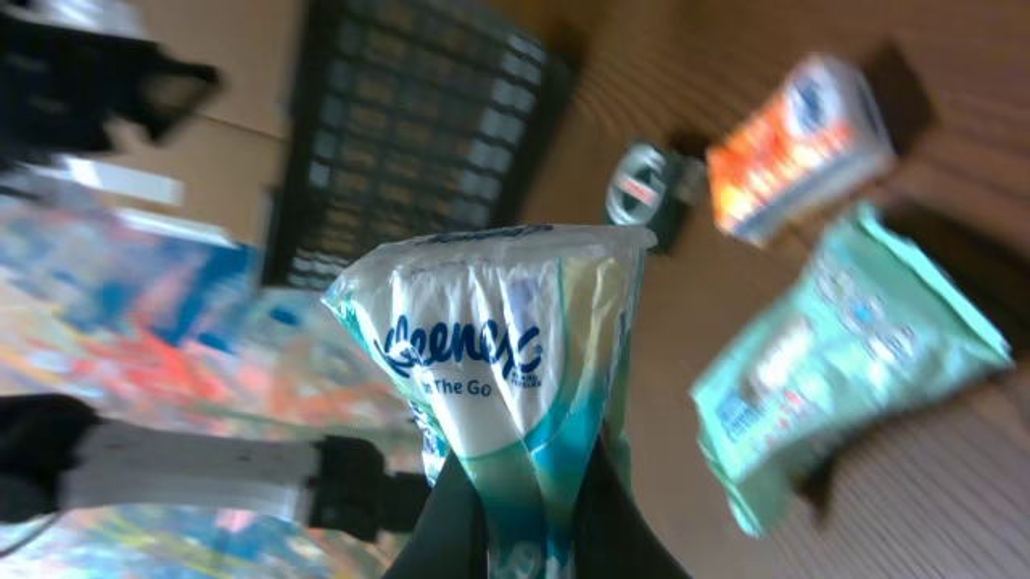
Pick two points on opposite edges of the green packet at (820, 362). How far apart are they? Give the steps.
Physical span ~ 11.6 cm
Opposite edges: (700, 444), (946, 277)
Span in pixels = sqrt((946 - 700)**2 + (444 - 277)**2) = 297 px
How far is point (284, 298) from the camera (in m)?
1.06
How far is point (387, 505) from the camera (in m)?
0.54
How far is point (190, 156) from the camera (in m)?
0.89
